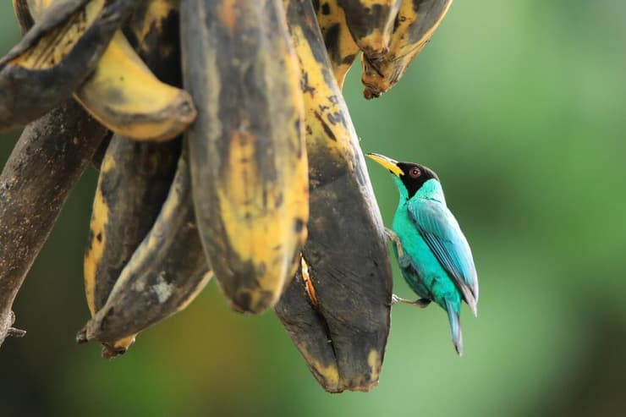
Please estimate the real-world length of the bird located at (430, 244), taking its longest visible dimension. Round it. Spell it out.
twelve centimetres
Please work out how wide the bird located at (430, 244) is. Round it. Spell it out.
four centimetres
If I'm looking through this camera, how far away is the bird located at (430, 244)? Round it. Spell it out.
ninety-seven centimetres
